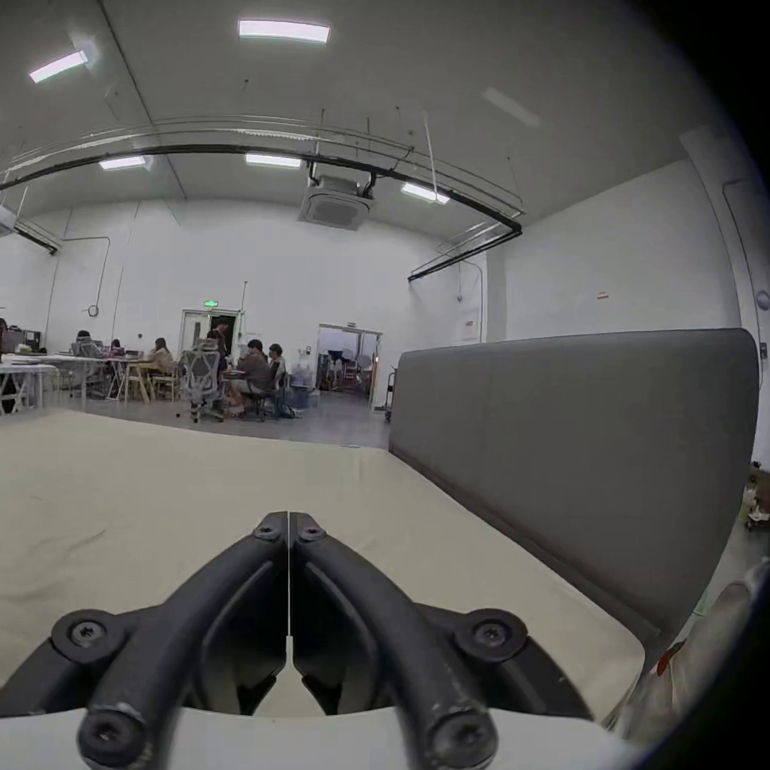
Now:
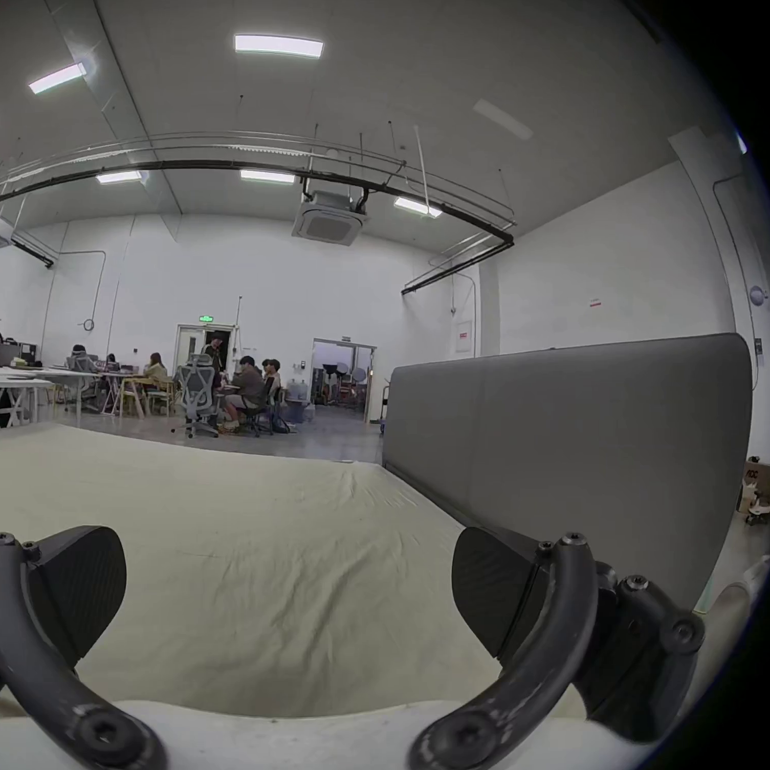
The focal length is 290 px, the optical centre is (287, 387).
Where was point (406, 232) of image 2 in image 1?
[413, 218]
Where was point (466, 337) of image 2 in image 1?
[472, 325]
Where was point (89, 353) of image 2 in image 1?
[94, 339]
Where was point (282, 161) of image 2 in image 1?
[288, 145]
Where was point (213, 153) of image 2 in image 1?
[218, 137]
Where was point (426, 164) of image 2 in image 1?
[434, 150]
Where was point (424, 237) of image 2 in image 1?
[431, 224]
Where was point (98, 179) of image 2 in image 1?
[101, 165]
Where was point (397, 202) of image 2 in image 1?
[405, 187]
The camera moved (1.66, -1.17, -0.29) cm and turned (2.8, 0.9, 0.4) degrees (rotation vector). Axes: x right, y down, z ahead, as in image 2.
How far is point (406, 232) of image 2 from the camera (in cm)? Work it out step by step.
Same point in image 1: (413, 218)
Lens distortion: too large to triangulate
Estimated depth ≈ 675.8 cm
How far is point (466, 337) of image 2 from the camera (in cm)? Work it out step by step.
Same point in image 1: (472, 325)
Lens distortion: too large to triangulate
Estimated depth ≈ 701.0 cm
